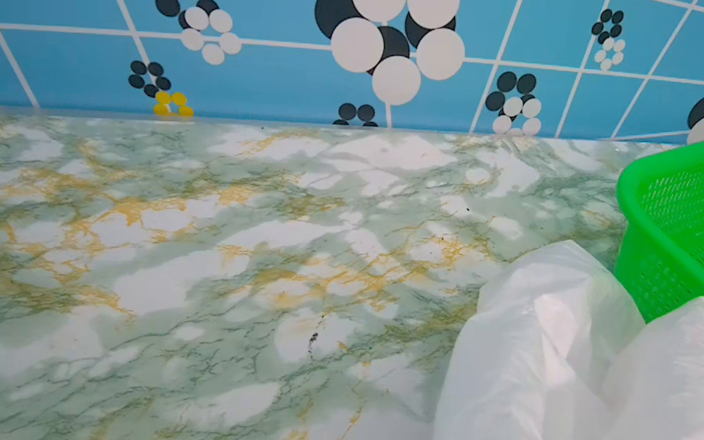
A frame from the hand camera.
the spot at pixel (457, 18) depth (from camera)	51.7 cm
the spot at pixel (626, 1) distance from lens	51.0 cm
farther object (the spot at pixel (94, 269) | the spot at pixel (75, 61))	the spot at pixel (75, 61)
the spot at pixel (684, 181) distance to camera	41.0 cm
depth at the spot at pixel (415, 35)	52.8 cm
the spot at pixel (246, 232) distance from lens	43.3 cm
